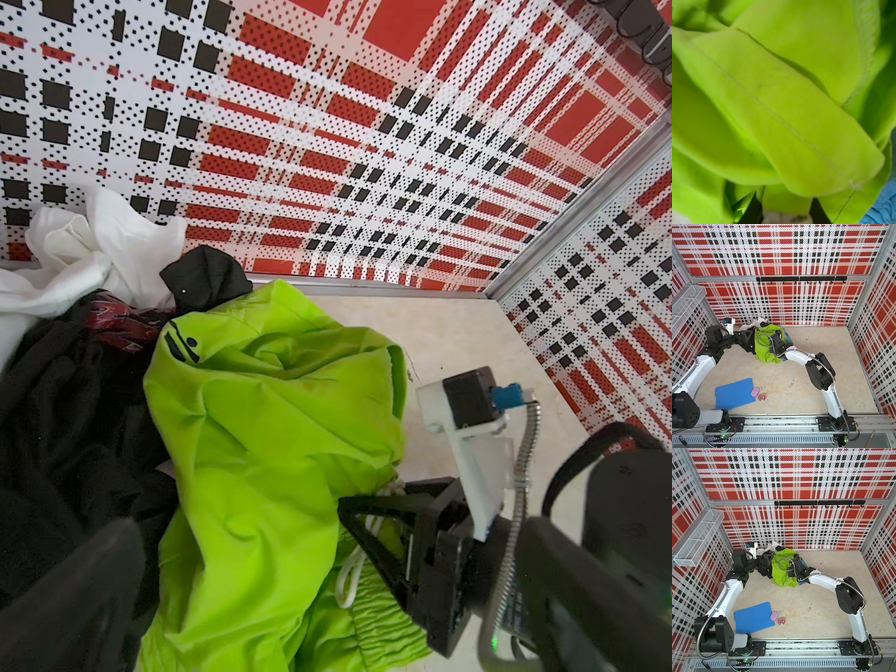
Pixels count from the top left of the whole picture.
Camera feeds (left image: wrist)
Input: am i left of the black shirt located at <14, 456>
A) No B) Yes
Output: A) No
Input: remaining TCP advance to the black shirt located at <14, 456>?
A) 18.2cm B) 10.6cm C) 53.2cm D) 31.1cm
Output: B) 10.6cm
